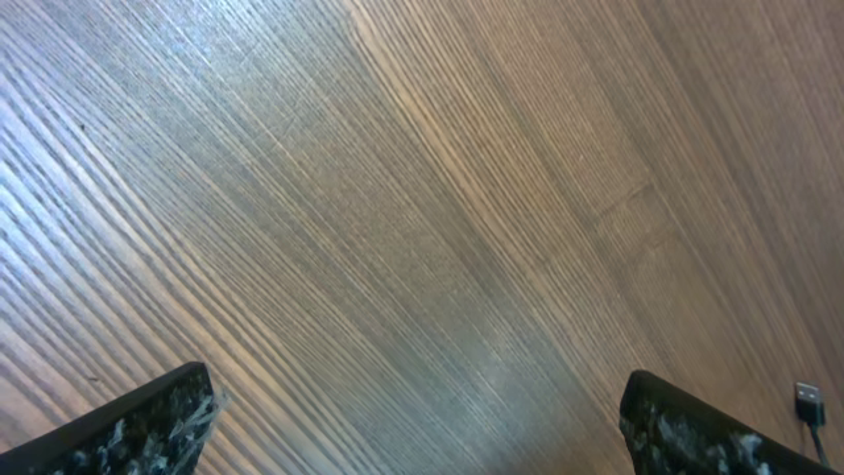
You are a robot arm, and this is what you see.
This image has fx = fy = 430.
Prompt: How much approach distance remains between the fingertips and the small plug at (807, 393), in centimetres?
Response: Close to 16.0 cm.

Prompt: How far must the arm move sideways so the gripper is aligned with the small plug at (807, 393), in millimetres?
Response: About 283 mm right.

